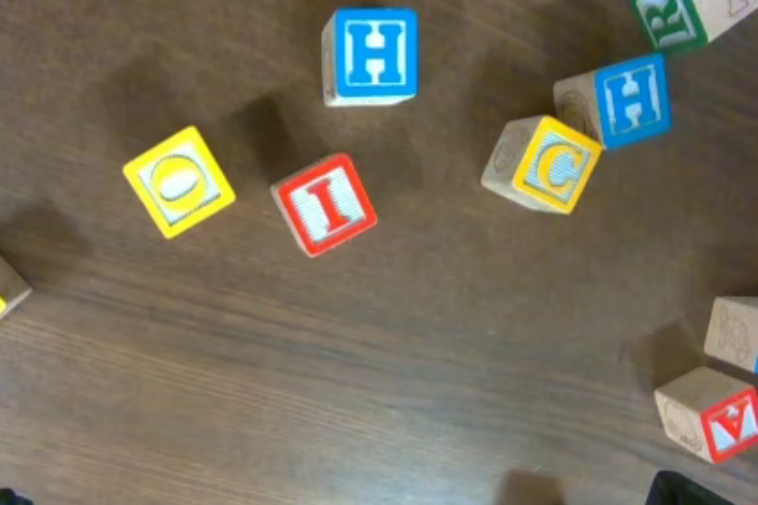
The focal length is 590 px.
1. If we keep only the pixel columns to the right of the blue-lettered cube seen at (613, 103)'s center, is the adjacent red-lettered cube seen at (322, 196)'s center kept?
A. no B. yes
A.
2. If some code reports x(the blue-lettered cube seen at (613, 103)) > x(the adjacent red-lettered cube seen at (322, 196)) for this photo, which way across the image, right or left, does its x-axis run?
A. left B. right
B.
